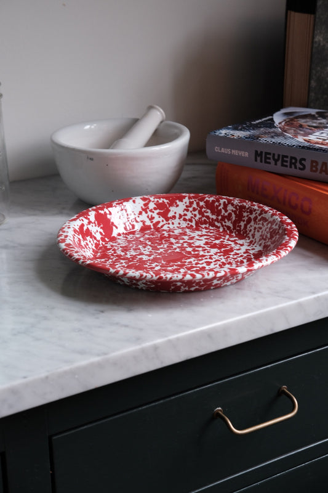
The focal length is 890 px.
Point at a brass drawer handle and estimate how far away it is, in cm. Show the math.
Pixel: (261, 424)
Opposite edges: (226, 425), (298, 405)
Size in the image = sqrt((298 - 226)^2 + (425 - 405)^2) = 75 px
Physical size ≈ 7.8 cm
Distance = focal length * physical size / size in the image = 890 * 7.8 / 75 = 92.6 cm
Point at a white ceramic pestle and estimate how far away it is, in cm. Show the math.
Pixel: (141, 129)
Opposite edges: (111, 148), (162, 110)
Size in the image = sqrt((162 - 111)^2 + (148 - 110)^2) = 64 px
Physical size ≈ 8.6 cm
Distance = focal length * physical size / size in the image = 890 * 8.6 / 64 = 119.6 cm
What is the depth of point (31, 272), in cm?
99.5
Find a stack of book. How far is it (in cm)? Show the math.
Pixel: (277, 165)
Opposite edges: (222, 128), (327, 201)
Size in the image = sqrt((327 - 222)^2 + (201 - 128)^2) = 128 px
Physical size ≈ 15.8 cm
Distance = focal length * physical size / size in the image = 890 * 15.8 / 128 = 109.9 cm
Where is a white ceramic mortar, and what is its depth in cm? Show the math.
Pixel: (119, 164)
Opposite edges: (56, 160), (185, 158)
Size in the image = sqrt((185 - 56)^2 + (160 - 158)^2) = 129 px
Physical size ≈ 16.4 cm
Distance = focal length * physical size / size in the image = 890 * 16.4 / 129 = 113.1 cm
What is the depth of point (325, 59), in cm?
124.7
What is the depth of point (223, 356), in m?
0.922
